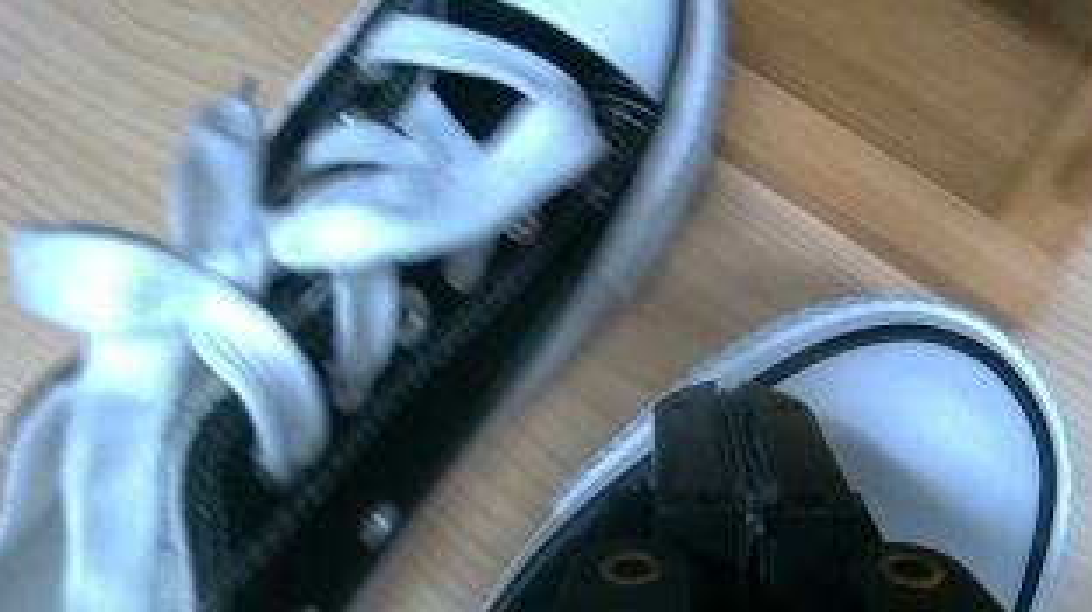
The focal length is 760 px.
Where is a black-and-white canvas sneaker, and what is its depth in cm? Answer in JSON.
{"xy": [421, 225], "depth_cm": 10.8}
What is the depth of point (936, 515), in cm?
15.2
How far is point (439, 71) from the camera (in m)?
0.151
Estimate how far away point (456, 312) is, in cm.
13.7
